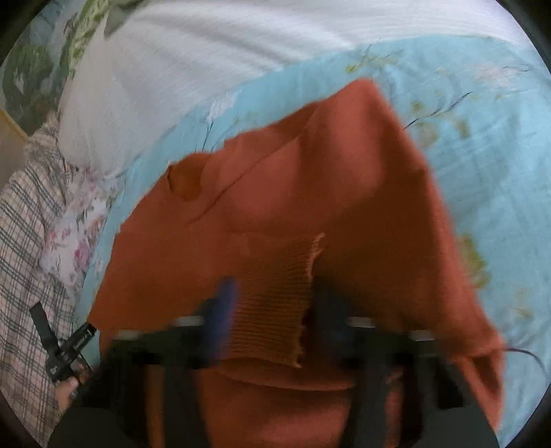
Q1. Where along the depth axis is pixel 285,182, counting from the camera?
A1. 16.6cm.

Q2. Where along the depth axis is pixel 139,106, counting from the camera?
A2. 31.4cm.

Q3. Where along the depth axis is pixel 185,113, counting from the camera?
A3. 34.1cm.

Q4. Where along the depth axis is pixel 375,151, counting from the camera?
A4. 12.6cm.

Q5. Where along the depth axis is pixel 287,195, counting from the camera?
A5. 16.2cm.

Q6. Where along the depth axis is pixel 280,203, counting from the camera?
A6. 16.3cm.

